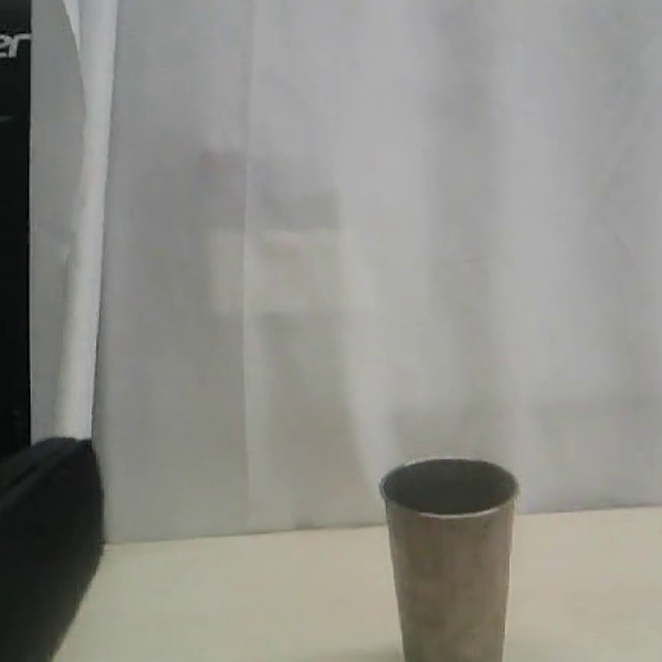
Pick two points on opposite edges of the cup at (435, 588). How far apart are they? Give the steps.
Physical size ≈ 7.2 cm
Opposite edges: (395, 588), (508, 588)
Size in pixels = 508 − 395 = 113 px
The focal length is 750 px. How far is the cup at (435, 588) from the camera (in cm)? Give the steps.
Distance = focal length × physical size ÷ size in pixels = 750 × 7.2 ÷ 113 = 47.8 cm
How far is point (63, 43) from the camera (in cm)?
62.7
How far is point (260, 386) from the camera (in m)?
0.69
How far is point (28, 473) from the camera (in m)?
0.09
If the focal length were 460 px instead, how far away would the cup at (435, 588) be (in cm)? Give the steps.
Distance = focal length × physical size ÷ size in pixels = 460 × 7.2 ÷ 113 = 29.3 cm
